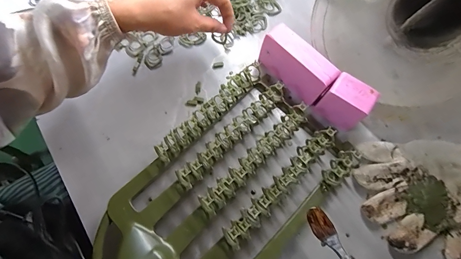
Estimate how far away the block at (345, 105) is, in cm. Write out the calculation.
Endpoints: (364, 82), (329, 124)
True size ≈ 7.4 cm
Apparent size = sqrt((364 - 329)^2 + (124 - 82)^2) = 55 px
Focal length ≈ 290 px
Depth = focal length * true size / apparent size = 290 * 7.4 / 55 = 39.0 cm
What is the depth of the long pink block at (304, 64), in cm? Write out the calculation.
Endpoints: (264, 37), (325, 90)
True size ≈ 11.6 cm
Apparent size = sqrt((325 - 264)^2 + (90 - 37)^2) = 81 px
Depth = focal length * true size / apparent size = 290 * 11.6 / 81 = 41.5 cm
